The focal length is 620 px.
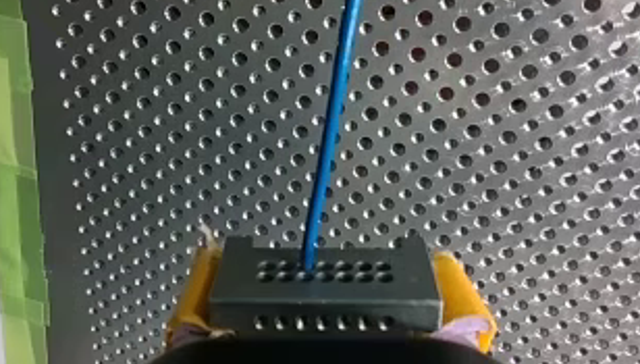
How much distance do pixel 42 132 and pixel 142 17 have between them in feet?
0.379

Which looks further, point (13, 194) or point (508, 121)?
point (13, 194)

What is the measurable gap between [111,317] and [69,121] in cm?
17.3

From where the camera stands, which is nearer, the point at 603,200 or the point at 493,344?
the point at 603,200

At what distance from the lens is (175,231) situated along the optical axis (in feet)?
1.446

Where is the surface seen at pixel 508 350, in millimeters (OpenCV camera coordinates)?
(133, 119, 446)

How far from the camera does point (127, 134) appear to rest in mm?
404

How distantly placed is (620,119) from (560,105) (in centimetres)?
3.3

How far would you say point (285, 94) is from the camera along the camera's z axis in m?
0.371

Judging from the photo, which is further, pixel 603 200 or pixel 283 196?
pixel 283 196

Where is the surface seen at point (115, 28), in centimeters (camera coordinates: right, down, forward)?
(-12.0, -9.0, 36.7)

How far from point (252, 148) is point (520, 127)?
16.1 cm

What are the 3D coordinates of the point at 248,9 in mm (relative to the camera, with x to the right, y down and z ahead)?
(-40, -96, 348)

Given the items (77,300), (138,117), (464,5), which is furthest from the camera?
(77,300)

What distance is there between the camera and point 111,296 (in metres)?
0.486

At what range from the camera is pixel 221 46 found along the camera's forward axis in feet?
1.189

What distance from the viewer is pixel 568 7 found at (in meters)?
0.320

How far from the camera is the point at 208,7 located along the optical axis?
35.1 cm

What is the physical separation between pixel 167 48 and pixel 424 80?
0.497ft

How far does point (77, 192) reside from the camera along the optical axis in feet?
1.433

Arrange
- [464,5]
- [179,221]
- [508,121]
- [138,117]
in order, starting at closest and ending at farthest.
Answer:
[464,5] → [508,121] → [138,117] → [179,221]

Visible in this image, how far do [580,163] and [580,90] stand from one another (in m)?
0.046

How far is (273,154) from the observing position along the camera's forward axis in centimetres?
39.4
